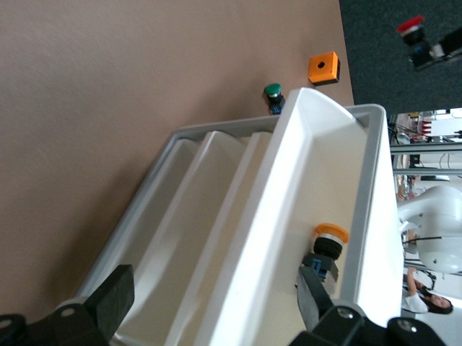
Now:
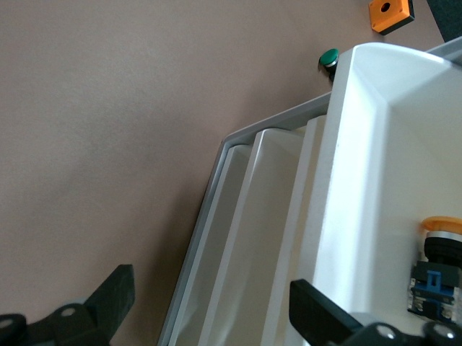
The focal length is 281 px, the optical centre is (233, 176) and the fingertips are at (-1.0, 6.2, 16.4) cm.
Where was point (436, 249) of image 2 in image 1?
[321, 245]
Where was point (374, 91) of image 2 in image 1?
[306, 124]
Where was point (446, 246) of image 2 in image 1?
[328, 244]
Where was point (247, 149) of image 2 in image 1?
[193, 144]
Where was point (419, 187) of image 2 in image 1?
[319, 202]
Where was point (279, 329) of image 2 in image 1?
[200, 292]
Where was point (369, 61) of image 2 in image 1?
[308, 102]
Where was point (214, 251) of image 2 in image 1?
[144, 227]
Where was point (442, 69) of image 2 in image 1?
[350, 122]
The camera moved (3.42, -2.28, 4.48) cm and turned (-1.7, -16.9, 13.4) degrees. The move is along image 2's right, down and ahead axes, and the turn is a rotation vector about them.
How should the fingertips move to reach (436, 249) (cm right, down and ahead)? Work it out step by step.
Same point in image 1: (321, 245)
Lens distortion: small
Corrected for the turn = (321, 245) rotated by (1.7, 16.9, -13.4) degrees = (439, 210)
Shift in y = 210 - 249 = -39 px
Pixels from centre = 210 - 176 = 34 px
Depth = (focal length · move down - pixels from centre · move ahead) / shift = (281 · (-2.28) - 34 · 4.48) / (-39) = (-640.68 - 152.32) / (-39) = -793 / (-39) = 20.3 cm
Right of the camera ≈ 14.9 cm
Down from the camera ≈ 5.4 cm
Offset = (right, down, depth) - fingertips = (14.9, 5.4, 20.3) - (-1.0, 6.2, 16.4) = (15.9, -0.8, 3.9) cm
Would closing now pinch that exact spot? no
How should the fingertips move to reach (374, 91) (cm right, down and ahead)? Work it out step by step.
Same point in image 1: (306, 124)
Lens distortion: small
Corrected for the turn = (306, 124) rotated by (1.7, 16.9, -13.4) degrees = (387, 80)
Shift in x = 387 - 374 = 13 px
Pixels from centre = 387 - 233 = 154 px
Depth = (focal length · move right - pixels from centre · move ahead) / shift = (281 · 3.42 - 154 · 4.48) / 13 = (961.02 - 689.92) / 13 = 271.1 / 13 = 20.9 cm
Right of the camera ≈ 10.7 cm
Down from the camera ≈ -6.3 cm
Offset = (right, down, depth) - fingertips = (10.7, -6.3, 20.9) - (-1.0, 6.2, 16.4) = (11.7, -12.5, 4.5) cm
Would closing now pinch that exact spot? no
